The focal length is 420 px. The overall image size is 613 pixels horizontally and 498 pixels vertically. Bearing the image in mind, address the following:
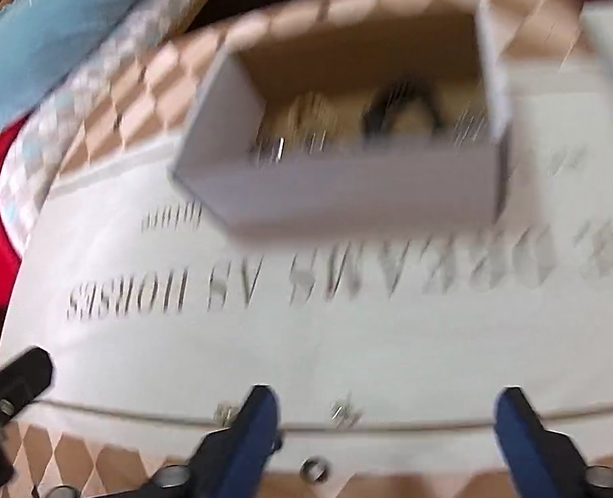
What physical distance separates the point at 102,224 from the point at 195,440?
224mm

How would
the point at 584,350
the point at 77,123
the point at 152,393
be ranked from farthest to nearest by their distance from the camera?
the point at 77,123
the point at 152,393
the point at 584,350

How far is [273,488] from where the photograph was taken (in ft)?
0.641

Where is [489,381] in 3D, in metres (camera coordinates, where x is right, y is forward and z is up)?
(0.087, 0.180, -0.064)

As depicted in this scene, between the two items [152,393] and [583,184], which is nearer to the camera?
[583,184]

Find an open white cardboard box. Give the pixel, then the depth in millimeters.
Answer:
[349,166], 195 millimeters

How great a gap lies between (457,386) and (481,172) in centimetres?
10.5

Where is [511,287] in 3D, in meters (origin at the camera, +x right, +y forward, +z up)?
(0.106, 0.196, -0.019)

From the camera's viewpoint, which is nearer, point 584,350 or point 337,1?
point 584,350

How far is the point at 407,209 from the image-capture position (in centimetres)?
22.3

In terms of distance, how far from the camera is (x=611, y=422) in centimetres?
14.5

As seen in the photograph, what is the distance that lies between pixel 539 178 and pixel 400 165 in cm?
9.7

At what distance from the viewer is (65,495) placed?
0.068 meters

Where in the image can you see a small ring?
(316, 468)

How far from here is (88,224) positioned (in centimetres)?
36.4

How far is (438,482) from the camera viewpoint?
0.549ft

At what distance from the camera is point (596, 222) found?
0.628ft

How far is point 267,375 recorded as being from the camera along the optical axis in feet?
0.743

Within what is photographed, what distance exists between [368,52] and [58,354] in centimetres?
34.0
